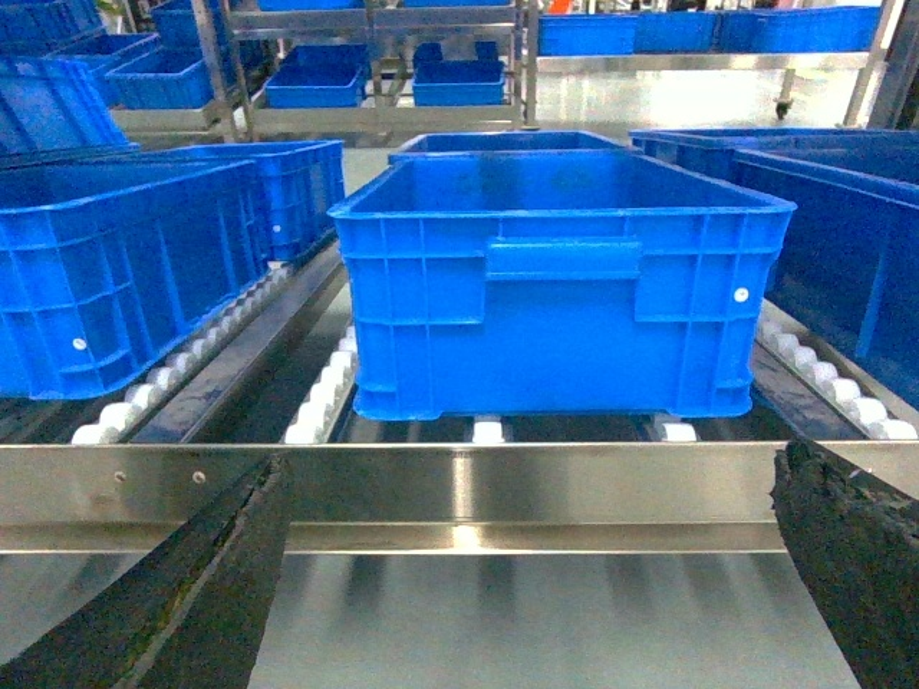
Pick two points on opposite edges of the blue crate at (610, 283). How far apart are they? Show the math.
Real size: about 29.0 cm
Edge pixels: (352, 287), (764, 281)
Size in pixels = sqrt((764 - 352)^2 + (287 - 281)^2) = 412 px
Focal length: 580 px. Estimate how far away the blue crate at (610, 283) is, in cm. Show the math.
Depth = focal length * real size / size in pixels = 580 * 29.0 / 412 = 40.8 cm
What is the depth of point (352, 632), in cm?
66.9
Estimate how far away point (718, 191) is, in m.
0.490
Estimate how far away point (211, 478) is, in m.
0.403
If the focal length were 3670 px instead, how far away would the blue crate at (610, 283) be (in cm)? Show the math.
Depth = focal length * real size / size in pixels = 3670 * 29.0 / 412 = 258.3 cm
